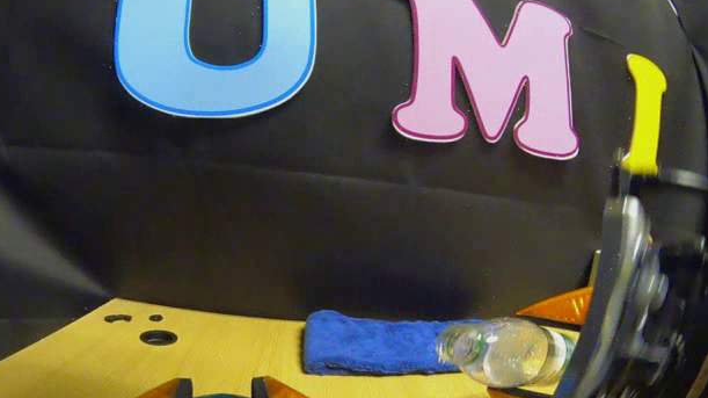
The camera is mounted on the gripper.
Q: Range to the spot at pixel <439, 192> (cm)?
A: 53 centimeters from the camera.
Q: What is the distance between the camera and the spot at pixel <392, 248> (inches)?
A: Roughly 21 inches from the viewpoint.
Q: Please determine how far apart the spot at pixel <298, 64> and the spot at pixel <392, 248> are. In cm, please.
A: Somewhere around 32 centimeters.
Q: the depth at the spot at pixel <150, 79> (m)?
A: Somewhere near 0.40 meters.
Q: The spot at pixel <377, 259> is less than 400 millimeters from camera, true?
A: No
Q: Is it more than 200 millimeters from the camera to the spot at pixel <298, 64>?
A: Yes
